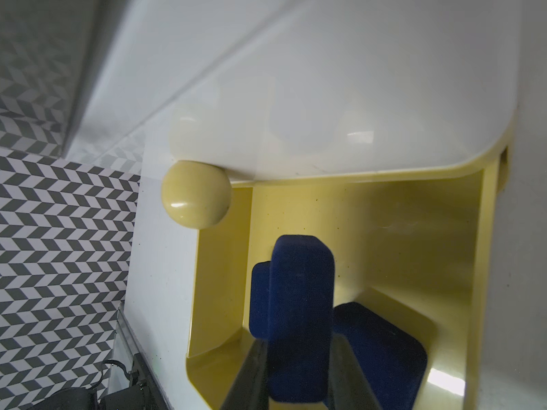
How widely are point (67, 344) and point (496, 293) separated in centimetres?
77.3

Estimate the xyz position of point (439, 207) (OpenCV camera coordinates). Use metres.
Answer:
(0.089, 0.001, 0.118)

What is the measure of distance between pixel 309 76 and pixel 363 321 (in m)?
0.134

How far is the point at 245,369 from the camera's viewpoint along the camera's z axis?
0.229 ft

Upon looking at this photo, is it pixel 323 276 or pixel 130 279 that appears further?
pixel 130 279

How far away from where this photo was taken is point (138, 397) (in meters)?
0.372

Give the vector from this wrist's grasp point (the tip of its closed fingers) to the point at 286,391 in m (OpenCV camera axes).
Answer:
(-0.001, 0.005, -0.018)

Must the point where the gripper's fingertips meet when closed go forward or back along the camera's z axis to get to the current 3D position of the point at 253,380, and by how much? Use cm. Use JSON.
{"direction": "back", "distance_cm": 2.8}

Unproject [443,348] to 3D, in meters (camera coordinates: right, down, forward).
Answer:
(0.087, 0.069, 0.111)

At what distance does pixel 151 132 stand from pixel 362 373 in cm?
9.4

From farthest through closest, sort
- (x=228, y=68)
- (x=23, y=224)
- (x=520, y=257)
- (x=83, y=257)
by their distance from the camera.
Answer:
(x=83, y=257)
(x=23, y=224)
(x=520, y=257)
(x=228, y=68)

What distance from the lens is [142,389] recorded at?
37.8cm

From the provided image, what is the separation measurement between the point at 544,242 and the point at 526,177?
0.027m

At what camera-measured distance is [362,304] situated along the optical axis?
0.467ft

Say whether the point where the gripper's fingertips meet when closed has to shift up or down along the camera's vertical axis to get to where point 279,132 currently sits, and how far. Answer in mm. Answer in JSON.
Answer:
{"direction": "up", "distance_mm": 72}

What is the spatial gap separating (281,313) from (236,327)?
166mm

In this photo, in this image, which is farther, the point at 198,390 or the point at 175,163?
the point at 198,390

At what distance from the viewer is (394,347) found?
115 millimetres

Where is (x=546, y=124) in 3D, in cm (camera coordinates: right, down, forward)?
(11.9, -3.3, 9.6)

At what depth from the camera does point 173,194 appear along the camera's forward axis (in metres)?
0.088

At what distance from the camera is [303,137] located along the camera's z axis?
0.196ft

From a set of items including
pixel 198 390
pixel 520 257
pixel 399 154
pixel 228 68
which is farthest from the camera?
pixel 198 390

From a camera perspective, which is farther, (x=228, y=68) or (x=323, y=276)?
(x=323, y=276)

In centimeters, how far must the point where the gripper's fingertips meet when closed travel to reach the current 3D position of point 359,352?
5.1

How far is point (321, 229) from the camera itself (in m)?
0.169

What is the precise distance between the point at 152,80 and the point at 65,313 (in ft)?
2.325

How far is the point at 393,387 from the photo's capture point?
0.102 m
